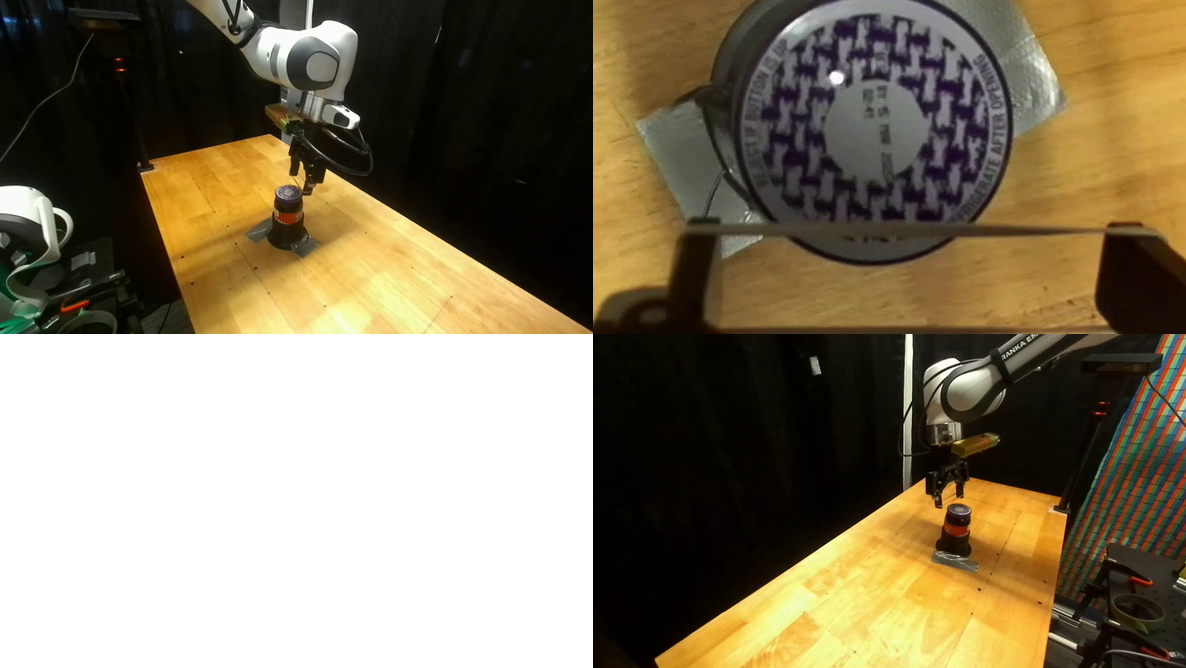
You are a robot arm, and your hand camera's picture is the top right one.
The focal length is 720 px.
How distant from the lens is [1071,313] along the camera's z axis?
0.328 meters

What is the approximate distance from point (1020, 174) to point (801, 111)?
0.171 meters

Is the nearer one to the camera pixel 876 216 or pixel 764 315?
pixel 876 216

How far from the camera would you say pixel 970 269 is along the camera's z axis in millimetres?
319

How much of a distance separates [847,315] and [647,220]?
9.6cm

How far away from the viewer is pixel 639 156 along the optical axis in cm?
28.9

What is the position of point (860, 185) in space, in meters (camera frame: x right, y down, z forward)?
(-0.007, 0.004, 0.165)

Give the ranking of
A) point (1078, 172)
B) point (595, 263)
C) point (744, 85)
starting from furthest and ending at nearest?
point (1078, 172) > point (595, 263) > point (744, 85)

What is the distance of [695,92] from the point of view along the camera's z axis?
287 millimetres

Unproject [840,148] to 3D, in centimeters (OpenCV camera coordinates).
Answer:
(-1.1, -0.4, 16.3)

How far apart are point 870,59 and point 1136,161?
19.1 cm

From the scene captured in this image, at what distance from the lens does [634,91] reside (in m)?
0.285

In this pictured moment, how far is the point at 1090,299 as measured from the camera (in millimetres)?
328

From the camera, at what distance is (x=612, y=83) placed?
0.283m

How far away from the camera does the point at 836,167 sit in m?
0.163

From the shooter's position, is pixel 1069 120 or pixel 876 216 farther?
pixel 1069 120

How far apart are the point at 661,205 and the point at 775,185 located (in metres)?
0.149

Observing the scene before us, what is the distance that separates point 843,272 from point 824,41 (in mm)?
169

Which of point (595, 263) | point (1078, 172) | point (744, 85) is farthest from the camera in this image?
point (1078, 172)

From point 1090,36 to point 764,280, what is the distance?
0.169 metres

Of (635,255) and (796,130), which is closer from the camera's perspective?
(796,130)

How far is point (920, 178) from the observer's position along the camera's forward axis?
0.168 m

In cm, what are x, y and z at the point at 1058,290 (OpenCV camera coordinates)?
(7.1, 5.3, 32.6)
